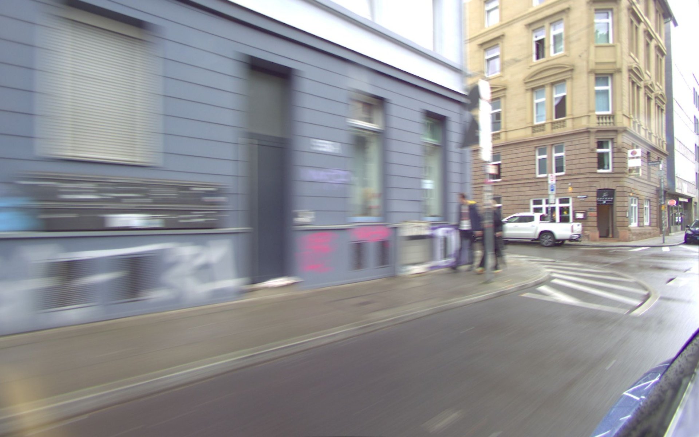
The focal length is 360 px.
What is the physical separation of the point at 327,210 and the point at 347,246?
842 millimetres

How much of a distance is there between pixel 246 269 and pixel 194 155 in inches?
78.4

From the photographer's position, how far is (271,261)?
648 centimetres

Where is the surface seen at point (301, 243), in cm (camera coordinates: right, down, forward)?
(-79, 50, 655)

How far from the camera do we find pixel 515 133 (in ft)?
82.0

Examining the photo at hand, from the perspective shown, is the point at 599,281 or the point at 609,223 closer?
the point at 599,281

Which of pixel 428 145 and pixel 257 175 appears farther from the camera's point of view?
pixel 428 145

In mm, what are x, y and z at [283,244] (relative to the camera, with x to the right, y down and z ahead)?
(-1125, 531, 6602)

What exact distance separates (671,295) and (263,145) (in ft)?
27.1

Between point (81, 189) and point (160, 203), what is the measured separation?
89 cm

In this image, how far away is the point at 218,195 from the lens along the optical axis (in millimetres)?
5509

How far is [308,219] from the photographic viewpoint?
6.69 metres

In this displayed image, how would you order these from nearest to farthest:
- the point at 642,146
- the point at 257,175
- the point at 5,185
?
1. the point at 5,185
2. the point at 257,175
3. the point at 642,146

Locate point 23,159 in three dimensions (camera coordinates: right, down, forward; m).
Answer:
(-3.70, -0.61, 4.15)

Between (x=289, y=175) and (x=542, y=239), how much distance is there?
57.1ft

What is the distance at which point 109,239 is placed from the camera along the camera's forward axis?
15.3 feet

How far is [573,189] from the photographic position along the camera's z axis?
22.3 metres

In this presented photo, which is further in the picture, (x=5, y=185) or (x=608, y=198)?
(x=608, y=198)

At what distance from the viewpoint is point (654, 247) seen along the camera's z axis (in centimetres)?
1795

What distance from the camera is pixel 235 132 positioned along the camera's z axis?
228 inches

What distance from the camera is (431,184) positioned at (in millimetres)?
10131

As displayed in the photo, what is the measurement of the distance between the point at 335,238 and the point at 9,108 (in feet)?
16.2

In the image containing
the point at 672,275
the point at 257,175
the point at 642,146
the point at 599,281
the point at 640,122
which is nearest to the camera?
the point at 257,175
